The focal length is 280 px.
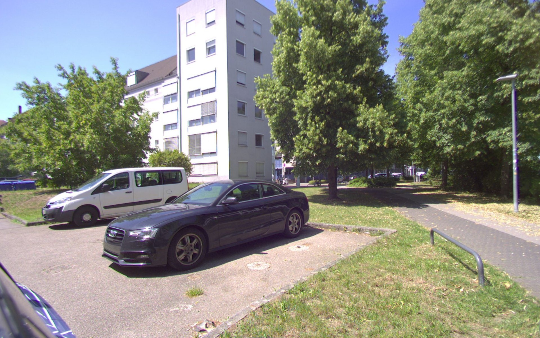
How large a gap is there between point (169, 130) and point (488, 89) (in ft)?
99.4

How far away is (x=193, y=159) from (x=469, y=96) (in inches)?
982

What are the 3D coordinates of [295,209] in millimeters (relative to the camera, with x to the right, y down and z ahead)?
(695, 938, 6586)

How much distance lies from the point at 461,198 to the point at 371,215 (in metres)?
8.71

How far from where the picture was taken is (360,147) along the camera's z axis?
1169 centimetres

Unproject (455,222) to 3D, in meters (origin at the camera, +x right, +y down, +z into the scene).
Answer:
(5.44, 1.52, 8.05)

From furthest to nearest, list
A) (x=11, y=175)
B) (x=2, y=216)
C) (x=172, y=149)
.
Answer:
(x=11, y=175), (x=172, y=149), (x=2, y=216)

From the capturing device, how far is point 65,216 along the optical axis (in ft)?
28.2

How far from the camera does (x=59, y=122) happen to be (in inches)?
657

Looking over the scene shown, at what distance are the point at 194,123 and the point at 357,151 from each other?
2211cm

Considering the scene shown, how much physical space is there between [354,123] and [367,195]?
7.53m

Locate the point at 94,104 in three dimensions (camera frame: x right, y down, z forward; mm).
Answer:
(-9890, -3554, 16237)

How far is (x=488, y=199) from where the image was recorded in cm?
1392

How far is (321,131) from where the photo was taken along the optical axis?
12.4 meters

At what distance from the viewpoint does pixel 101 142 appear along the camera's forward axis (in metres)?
15.5

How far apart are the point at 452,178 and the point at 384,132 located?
2068cm

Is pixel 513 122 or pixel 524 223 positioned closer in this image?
pixel 524 223

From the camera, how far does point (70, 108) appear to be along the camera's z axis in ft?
62.6

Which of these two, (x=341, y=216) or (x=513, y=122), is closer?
(x=341, y=216)

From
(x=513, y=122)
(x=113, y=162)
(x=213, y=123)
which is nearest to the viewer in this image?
(x=513, y=122)

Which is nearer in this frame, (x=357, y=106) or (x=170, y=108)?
(x=357, y=106)

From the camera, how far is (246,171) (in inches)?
1159

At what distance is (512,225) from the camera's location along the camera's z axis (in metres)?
7.45
